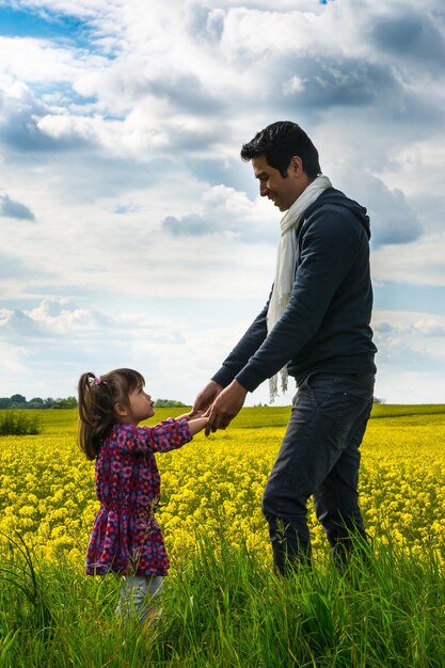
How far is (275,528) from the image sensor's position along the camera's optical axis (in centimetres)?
421

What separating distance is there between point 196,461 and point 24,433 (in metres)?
16.9

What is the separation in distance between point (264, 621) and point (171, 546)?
3149mm

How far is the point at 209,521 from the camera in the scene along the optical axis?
25.9 feet

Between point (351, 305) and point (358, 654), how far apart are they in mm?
1823

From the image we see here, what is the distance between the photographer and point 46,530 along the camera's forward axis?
8031 mm

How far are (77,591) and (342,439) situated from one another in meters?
1.51

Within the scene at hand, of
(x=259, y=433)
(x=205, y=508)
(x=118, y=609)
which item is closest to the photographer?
(x=118, y=609)

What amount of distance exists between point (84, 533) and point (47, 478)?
4477mm

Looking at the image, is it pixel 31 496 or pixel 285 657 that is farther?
pixel 31 496

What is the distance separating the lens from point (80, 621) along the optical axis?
3623mm

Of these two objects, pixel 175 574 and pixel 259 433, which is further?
pixel 259 433

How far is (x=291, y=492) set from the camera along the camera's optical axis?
165 inches

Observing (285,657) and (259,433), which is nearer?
(285,657)

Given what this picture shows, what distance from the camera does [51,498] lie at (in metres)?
9.85

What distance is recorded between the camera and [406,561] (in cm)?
411

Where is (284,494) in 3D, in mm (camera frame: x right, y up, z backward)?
(304, -790, -4184)

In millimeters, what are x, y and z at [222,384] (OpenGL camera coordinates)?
(0, -300, -5031)

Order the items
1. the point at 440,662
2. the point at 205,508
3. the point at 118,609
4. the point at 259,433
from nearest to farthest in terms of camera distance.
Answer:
the point at 440,662, the point at 118,609, the point at 205,508, the point at 259,433

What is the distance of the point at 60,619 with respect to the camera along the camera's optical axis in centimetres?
366

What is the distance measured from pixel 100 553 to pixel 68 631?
93 centimetres

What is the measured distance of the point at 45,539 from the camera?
25.0ft

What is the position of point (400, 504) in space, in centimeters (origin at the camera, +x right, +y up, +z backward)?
(215, -205, -1025)
